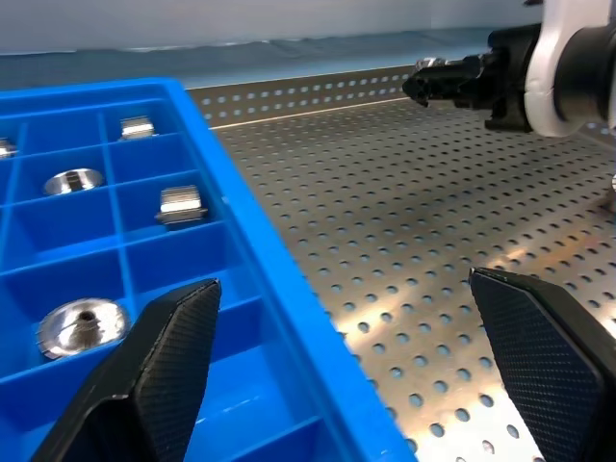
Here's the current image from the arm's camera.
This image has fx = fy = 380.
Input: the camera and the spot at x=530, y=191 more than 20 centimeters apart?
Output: yes
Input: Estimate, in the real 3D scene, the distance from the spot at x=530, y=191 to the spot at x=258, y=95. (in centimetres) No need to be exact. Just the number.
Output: 28
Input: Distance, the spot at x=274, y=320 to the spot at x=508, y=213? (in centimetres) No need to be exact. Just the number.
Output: 24
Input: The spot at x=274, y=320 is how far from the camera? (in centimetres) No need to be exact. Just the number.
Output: 15
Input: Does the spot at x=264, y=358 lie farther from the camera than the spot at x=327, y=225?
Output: no
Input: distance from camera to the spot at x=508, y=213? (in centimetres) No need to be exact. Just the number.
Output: 30
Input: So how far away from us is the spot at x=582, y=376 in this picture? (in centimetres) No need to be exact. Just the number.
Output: 6
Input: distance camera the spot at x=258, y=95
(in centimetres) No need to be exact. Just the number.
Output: 40
